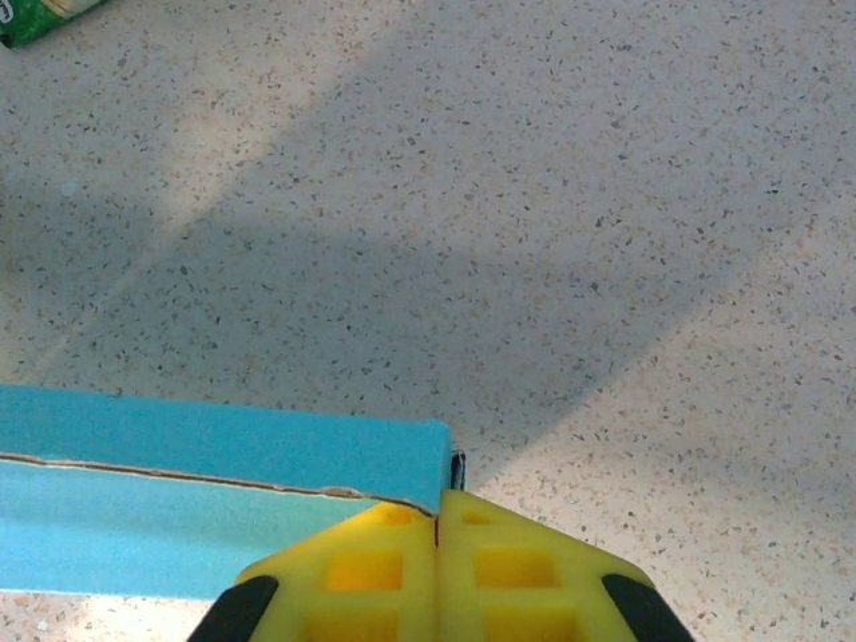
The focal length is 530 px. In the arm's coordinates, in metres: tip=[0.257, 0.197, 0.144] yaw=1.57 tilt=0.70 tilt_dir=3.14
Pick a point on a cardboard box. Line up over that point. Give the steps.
Cardboard box: pixel (245, 480)
Where the gripper would land: (435, 481)
Gap right in the picture ~ -0.031 m
Gap up in the picture ~ 0.008 m
Picture right, in the arm's axes = (cos(yaw), sin(yaw)) = (cos(1.57), sin(1.57)) = (0.001, 1.000)
Picture up, in the arm's axes = (-sin(yaw), cos(yaw)) = (-1.000, 0.001)
Move = gap right * picture right + gap up * picture up = -0.031 * (0.001, 1.000) + 0.008 * (-1.000, 0.001) = (-0.008, -0.031) m
Goal = tip + move = (0.257, 0.197) + (-0.008, -0.031) = (0.249, 0.166) m
Distance to move = sqrt((-0.008)**2 + (-0.031)**2) = 0.032 m
Lined up before the move (within 0.02 m)? 0.032 >= 0.02, so no
